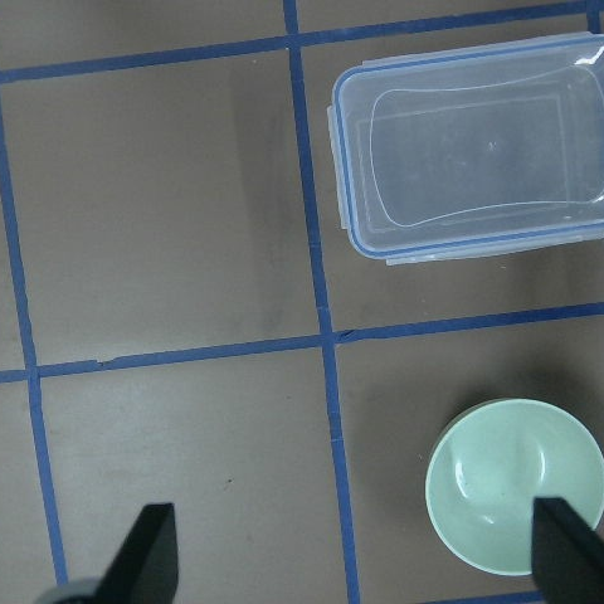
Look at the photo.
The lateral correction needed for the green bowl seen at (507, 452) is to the right.
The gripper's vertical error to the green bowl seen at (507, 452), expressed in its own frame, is 4.0 inches down.
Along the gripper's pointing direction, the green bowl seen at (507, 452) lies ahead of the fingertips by 12.3 inches.
